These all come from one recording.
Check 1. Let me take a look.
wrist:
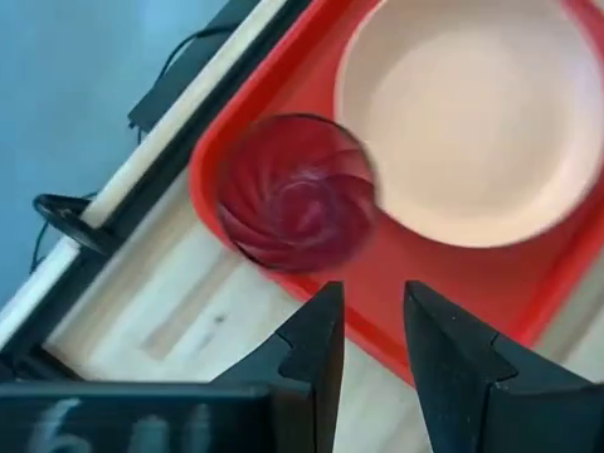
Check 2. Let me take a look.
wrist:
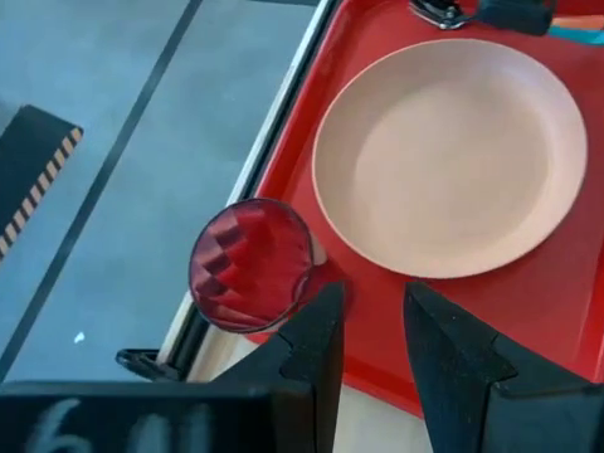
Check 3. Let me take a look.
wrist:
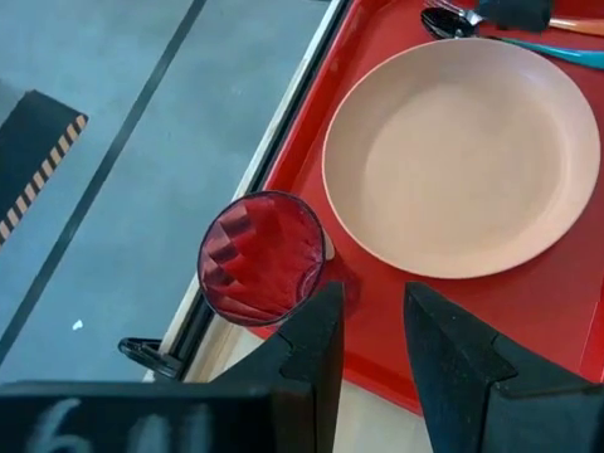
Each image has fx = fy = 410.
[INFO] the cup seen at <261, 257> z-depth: 305 mm
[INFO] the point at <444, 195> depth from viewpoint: 390 mm
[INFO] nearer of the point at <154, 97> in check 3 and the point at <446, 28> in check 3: the point at <446, 28> in check 3
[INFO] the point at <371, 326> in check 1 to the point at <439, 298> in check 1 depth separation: 289 mm
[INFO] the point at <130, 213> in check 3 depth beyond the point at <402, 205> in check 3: 1284 mm
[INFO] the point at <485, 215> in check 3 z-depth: 369 mm
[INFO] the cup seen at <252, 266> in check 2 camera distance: 302 mm
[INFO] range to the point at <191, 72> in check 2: 1826 mm
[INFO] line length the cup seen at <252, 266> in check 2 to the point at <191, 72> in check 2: 1734 mm
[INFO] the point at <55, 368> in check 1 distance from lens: 373 mm
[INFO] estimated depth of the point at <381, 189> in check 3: 415 mm
